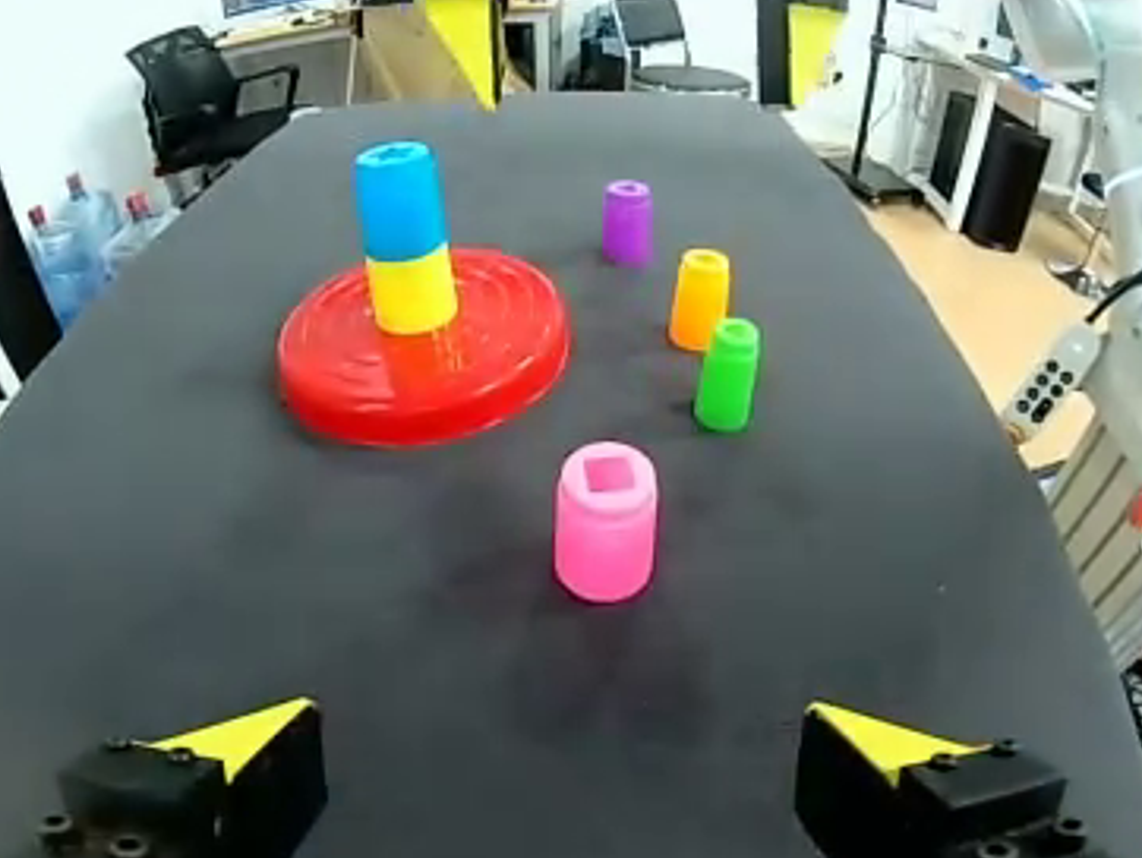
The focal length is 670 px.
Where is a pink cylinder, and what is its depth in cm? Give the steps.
Location: (607, 515)
Edges: (553, 523), (657, 523)
Apparent span = 657 - 553 = 104 px
Actual span ≈ 3.9 cm
Distance = focal length × actual span / apparent span = 670 × 3.9 / 104 = 25.1 cm
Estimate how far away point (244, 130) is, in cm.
211.9
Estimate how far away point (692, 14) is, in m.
2.68
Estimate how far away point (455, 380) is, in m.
0.33
